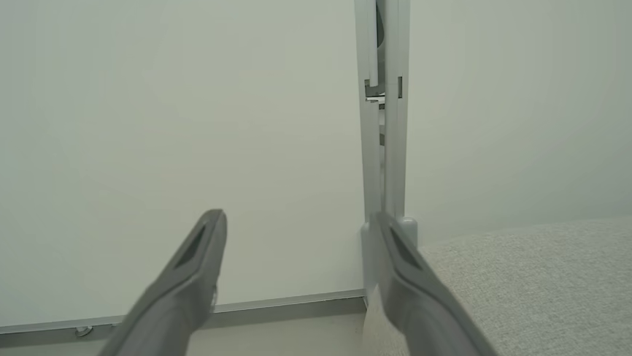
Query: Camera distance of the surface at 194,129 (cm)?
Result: 60.4 cm.
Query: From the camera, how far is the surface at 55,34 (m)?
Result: 0.529 m.
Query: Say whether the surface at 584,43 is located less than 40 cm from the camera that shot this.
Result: No.
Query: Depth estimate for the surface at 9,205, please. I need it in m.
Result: 0.613 m.
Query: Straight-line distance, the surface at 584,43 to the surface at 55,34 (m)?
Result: 0.850 m.
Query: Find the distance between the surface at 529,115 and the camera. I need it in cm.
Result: 64.8 cm.
